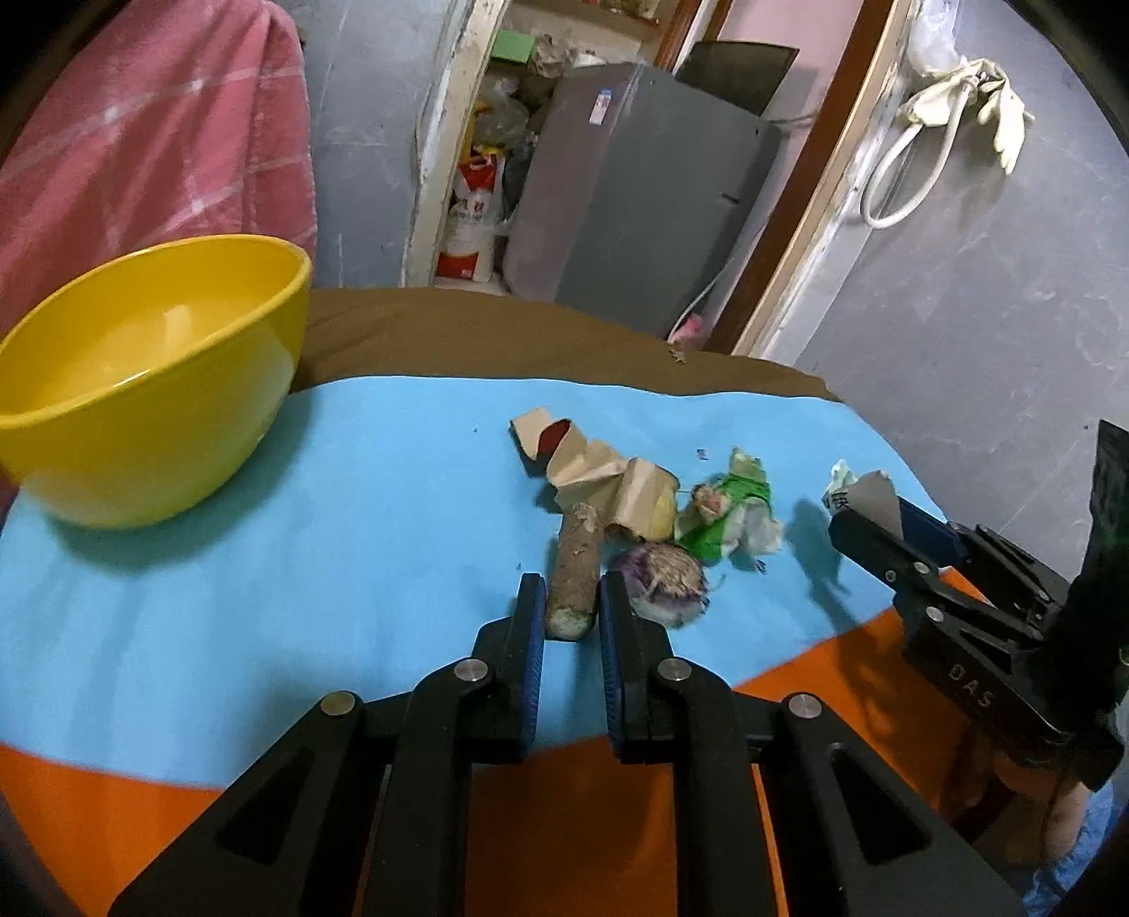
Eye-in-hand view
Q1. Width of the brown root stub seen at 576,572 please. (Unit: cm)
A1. 1.4 cm

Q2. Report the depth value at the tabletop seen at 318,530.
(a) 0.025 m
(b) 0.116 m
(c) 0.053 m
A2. b

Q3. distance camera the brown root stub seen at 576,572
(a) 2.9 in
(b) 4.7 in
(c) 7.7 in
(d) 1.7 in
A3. b

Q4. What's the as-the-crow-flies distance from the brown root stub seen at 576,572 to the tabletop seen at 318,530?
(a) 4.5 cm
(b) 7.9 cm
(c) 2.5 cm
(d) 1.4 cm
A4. b

